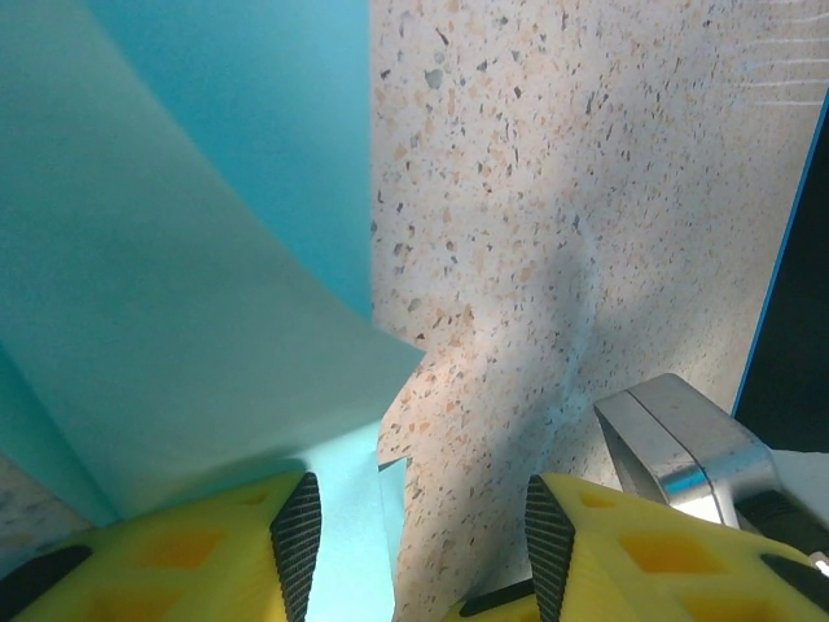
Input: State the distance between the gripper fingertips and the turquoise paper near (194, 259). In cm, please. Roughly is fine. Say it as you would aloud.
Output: six centimetres
